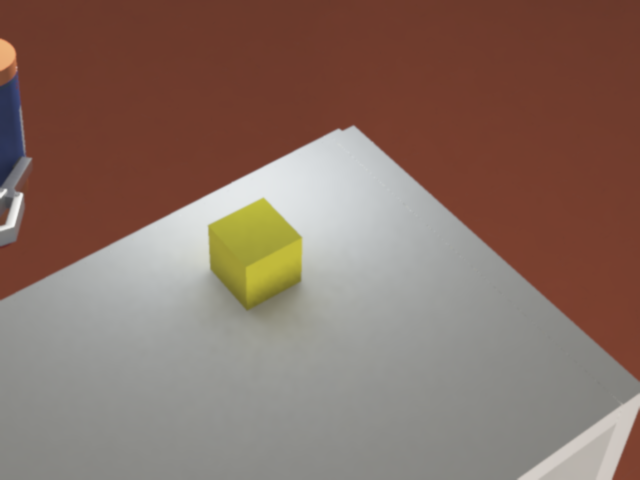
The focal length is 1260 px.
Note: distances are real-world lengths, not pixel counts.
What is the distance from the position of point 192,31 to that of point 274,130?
376mm

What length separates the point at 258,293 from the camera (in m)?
0.675

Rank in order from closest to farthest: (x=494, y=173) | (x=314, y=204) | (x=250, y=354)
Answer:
(x=250, y=354) < (x=314, y=204) < (x=494, y=173)

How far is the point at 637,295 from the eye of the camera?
7.855 ft

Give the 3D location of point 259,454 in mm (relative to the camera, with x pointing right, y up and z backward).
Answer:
(-30, -105, -619)

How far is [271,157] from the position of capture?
261.3cm

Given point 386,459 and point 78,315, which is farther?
point 78,315

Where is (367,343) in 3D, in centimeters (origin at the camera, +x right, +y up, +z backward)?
(2.5, -5.5, -66.7)

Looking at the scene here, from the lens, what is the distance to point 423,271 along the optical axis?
701 mm

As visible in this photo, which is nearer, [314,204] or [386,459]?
[386,459]

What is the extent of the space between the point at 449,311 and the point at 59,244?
1845 millimetres

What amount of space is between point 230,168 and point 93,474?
1.997 meters

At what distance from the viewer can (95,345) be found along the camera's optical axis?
2.167ft

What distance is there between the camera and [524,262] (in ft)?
8.009

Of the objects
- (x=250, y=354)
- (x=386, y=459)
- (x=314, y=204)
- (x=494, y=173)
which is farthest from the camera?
(x=494, y=173)

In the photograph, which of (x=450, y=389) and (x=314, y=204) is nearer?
(x=450, y=389)

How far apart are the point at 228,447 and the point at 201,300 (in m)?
0.094

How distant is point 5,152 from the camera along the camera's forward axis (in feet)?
3.806

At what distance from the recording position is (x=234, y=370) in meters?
0.653

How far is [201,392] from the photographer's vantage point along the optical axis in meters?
0.643

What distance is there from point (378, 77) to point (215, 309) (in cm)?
215.6

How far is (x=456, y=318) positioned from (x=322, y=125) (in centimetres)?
202.3

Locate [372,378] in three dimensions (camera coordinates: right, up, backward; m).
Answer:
(0.027, -0.071, -0.652)
